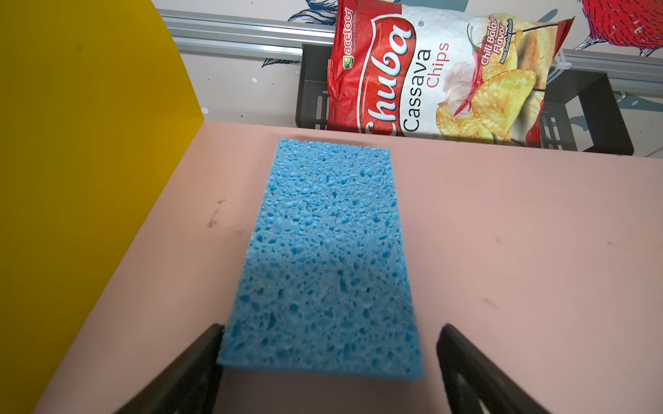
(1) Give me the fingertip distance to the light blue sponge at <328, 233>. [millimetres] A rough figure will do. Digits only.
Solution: 43
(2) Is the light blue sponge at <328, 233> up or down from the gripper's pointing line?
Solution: up
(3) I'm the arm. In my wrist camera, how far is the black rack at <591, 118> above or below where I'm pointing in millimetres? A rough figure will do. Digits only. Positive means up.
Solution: 41
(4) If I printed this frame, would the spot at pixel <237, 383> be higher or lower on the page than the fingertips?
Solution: lower
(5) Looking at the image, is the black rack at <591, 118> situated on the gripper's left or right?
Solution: right
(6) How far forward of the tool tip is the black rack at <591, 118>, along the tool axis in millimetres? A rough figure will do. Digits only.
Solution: 262
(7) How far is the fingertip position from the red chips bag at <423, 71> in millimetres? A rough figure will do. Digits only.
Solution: 275
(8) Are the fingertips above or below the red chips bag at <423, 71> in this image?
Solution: below
